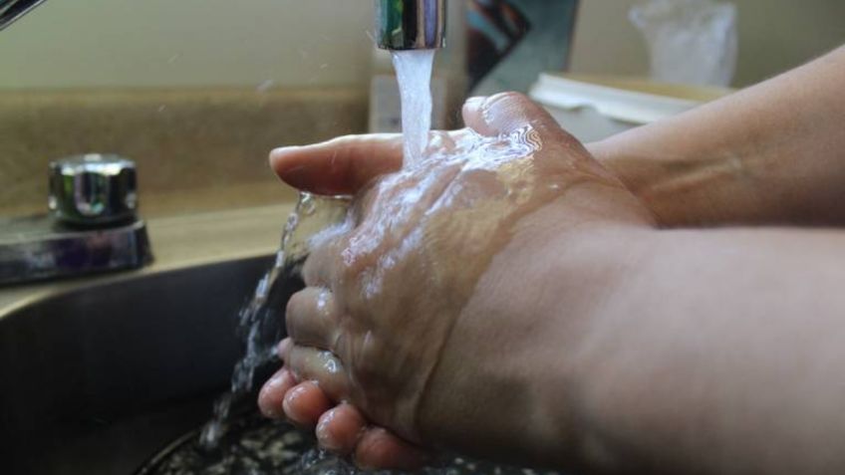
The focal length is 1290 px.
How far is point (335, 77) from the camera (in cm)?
87.8
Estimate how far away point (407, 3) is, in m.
0.49
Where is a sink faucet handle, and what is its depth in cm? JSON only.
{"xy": [93, 189], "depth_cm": 67.3}
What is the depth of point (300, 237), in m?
0.64
